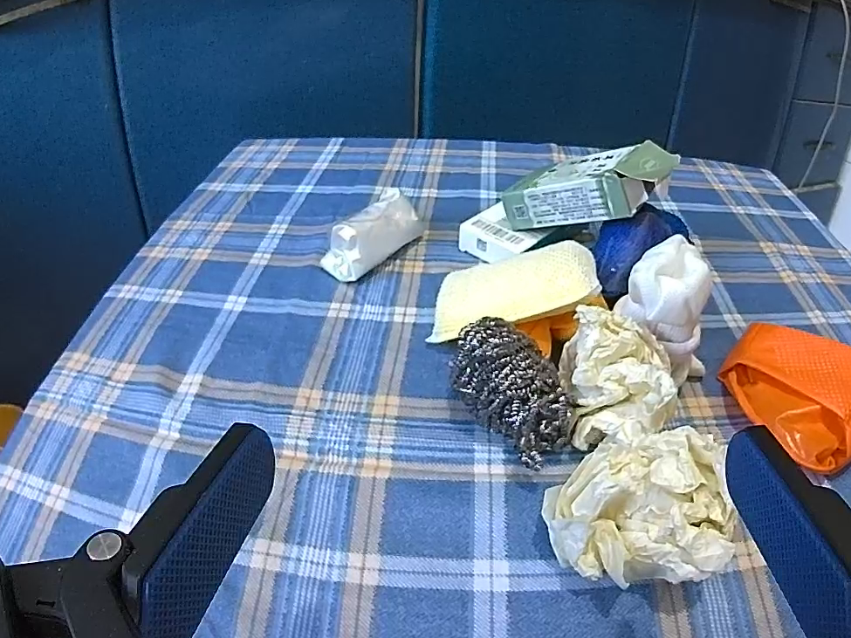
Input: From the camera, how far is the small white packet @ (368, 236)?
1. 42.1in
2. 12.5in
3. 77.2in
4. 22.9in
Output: 2
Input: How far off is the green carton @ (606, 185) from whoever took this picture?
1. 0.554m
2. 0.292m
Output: 2
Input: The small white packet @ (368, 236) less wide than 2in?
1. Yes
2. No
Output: 1
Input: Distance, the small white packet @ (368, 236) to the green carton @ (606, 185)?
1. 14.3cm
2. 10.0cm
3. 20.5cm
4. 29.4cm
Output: 1
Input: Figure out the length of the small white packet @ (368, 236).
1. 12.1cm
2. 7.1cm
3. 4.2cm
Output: 2
